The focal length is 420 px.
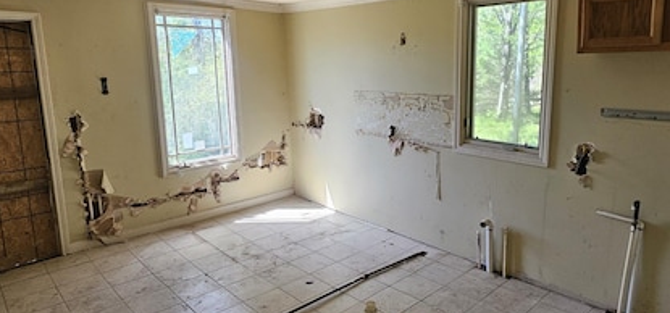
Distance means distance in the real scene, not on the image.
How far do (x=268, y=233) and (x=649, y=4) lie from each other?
12.1 ft

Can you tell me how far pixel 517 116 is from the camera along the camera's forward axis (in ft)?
10.5

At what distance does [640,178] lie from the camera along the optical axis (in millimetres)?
2573

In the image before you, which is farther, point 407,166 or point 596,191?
point 407,166

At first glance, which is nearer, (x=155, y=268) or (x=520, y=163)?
(x=520, y=163)

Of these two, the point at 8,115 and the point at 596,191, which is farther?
the point at 8,115

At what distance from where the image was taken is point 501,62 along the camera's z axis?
325 cm

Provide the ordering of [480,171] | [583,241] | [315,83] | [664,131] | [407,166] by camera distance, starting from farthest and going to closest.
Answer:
[315,83]
[407,166]
[480,171]
[583,241]
[664,131]

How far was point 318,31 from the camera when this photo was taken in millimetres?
4742

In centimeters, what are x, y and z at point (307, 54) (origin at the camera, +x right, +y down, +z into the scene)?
(-31, -122, 497)

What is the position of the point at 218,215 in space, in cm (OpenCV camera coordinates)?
(-133, 67, 499)

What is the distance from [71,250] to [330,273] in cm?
244

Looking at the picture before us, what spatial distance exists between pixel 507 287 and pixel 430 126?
1483 mm

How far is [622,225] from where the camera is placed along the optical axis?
2.70 metres

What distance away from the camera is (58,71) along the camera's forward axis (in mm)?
3771

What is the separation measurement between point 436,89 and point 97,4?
3130 millimetres

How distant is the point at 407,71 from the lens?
3884mm

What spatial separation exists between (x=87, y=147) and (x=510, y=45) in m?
3.81

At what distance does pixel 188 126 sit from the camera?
184 inches

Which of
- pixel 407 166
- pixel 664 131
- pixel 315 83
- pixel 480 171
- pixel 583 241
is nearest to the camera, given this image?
pixel 664 131

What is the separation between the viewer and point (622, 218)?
2.66 meters

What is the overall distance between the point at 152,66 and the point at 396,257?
2983mm

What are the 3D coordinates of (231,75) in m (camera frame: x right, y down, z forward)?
(-1.15, -0.93, 4.80)
